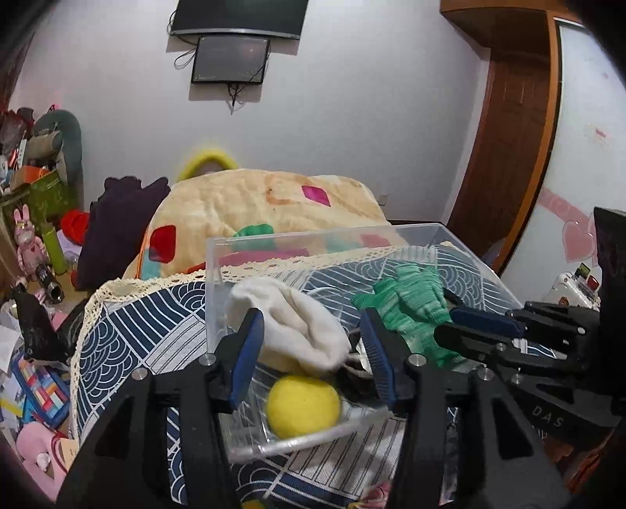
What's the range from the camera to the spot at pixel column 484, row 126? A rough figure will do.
Around 5 feet.
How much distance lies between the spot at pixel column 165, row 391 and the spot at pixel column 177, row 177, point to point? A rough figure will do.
Around 5 feet.
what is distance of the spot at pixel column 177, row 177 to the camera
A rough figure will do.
Around 4 feet.
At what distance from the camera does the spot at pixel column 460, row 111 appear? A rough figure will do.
Around 5 feet.
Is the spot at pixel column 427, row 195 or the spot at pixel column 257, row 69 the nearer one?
The spot at pixel column 257, row 69.
